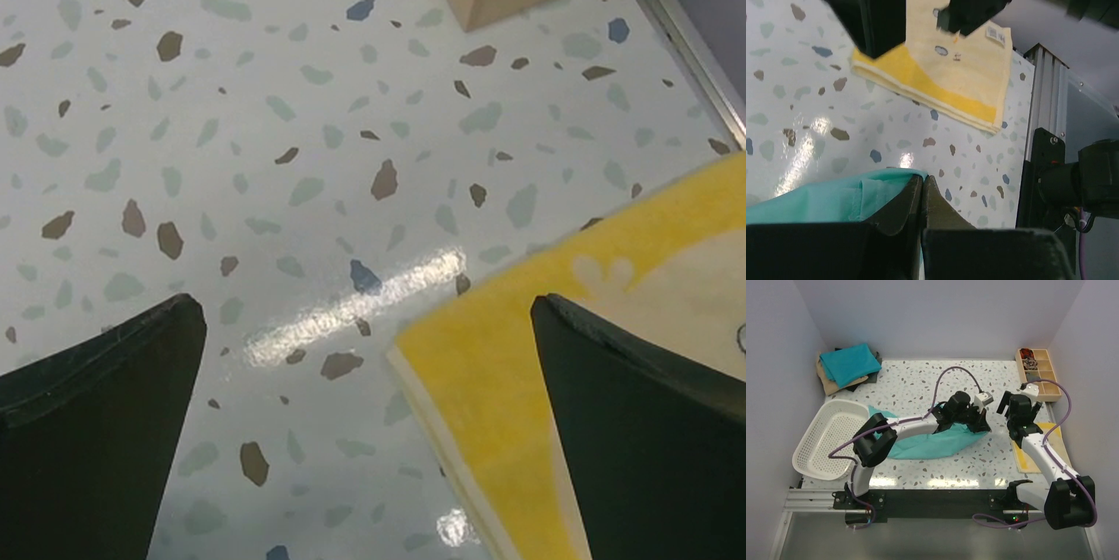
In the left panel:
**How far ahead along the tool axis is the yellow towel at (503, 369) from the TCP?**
about 44 millimeters

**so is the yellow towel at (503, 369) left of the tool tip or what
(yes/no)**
no

